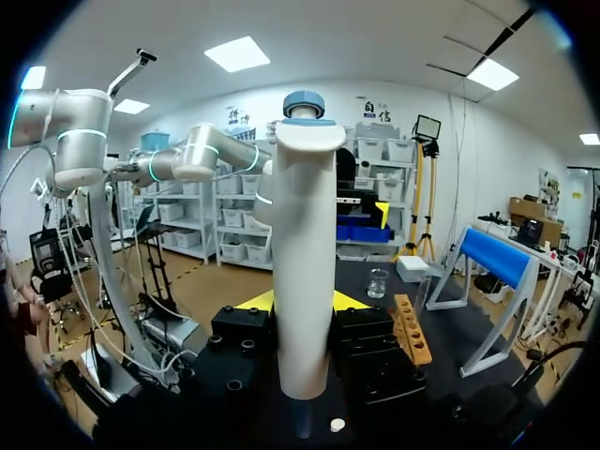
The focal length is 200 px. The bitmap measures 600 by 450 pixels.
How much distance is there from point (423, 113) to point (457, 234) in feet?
5.78

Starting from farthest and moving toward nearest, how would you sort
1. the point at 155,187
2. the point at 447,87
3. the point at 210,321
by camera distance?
the point at 155,187, the point at 447,87, the point at 210,321

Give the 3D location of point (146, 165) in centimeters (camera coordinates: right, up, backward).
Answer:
(-58.8, 20.1, -54.6)

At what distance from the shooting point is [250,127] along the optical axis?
2600 millimetres

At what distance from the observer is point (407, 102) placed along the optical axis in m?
2.08

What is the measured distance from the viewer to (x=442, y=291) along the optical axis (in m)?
0.57

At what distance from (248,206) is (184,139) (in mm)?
1858

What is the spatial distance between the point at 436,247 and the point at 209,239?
3246 millimetres

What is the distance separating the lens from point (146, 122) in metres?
3.04

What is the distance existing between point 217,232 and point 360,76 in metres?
2.85

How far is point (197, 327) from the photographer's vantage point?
0.89 metres

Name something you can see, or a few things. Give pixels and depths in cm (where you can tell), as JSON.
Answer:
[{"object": "rack", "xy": [412, 328], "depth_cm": 32.0}, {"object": "beaker", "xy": [377, 282]}, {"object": "pipette", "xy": [302, 272]}]

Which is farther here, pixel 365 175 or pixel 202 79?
pixel 202 79

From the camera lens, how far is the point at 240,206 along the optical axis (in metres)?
2.78

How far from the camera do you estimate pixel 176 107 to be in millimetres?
2744

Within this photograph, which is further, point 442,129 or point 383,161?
point 442,129

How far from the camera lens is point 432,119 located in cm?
140.8

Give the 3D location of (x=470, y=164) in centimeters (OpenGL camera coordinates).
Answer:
(237.7, 78.2, -200.7)
